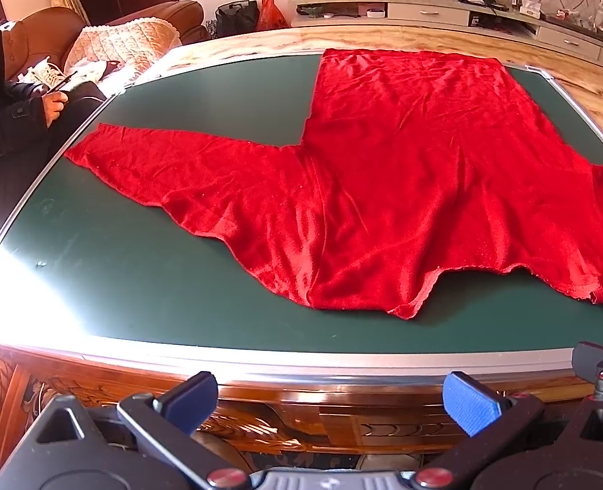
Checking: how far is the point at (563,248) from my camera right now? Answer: around 24.5 cm
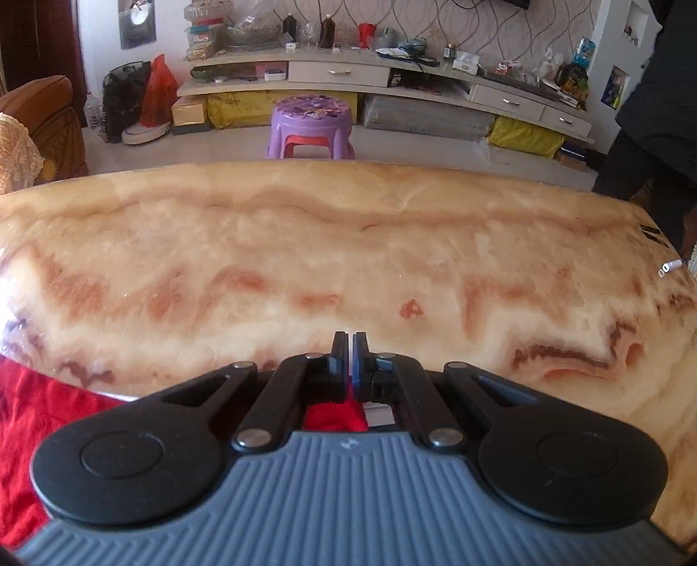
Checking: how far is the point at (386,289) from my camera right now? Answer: around 26.2 cm
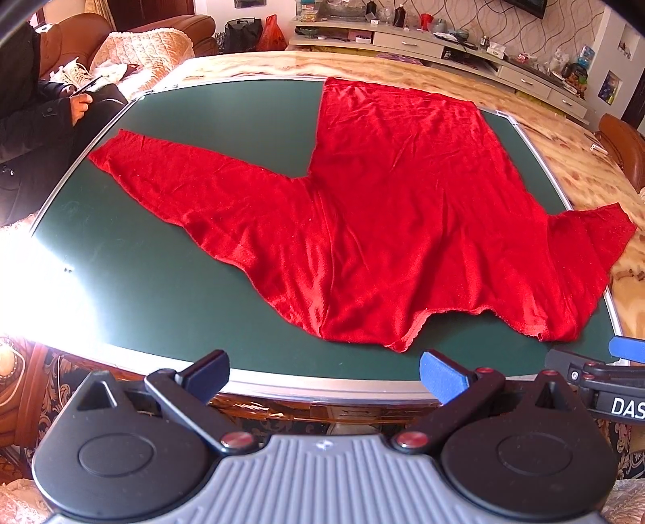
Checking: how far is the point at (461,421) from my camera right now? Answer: around 6.5 cm
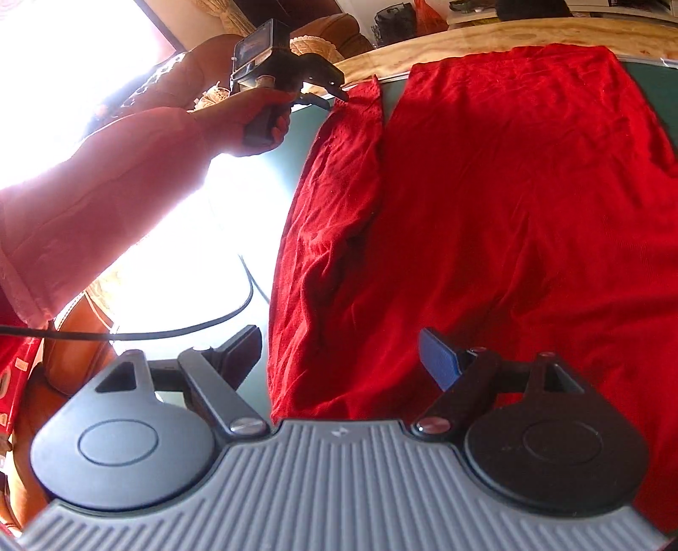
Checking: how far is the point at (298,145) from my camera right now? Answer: around 50.2 cm
